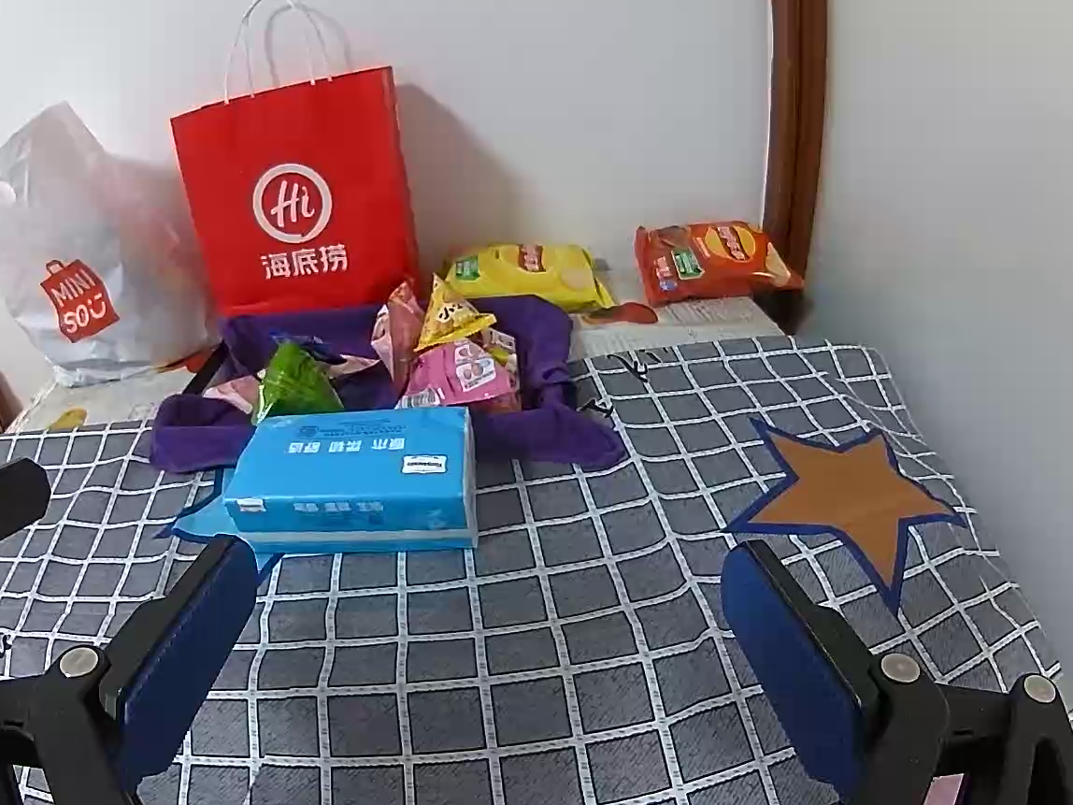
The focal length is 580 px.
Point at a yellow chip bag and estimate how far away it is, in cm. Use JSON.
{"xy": [553, 273], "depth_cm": 61.6}
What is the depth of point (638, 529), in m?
0.350
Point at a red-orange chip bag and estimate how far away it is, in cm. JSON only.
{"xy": [720, 256], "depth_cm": 62.2}
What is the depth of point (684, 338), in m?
0.549
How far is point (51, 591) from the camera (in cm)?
31.7
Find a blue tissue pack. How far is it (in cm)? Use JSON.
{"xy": [350, 480], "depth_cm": 33.3}
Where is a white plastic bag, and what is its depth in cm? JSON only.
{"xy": [96, 265], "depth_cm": 49.4}
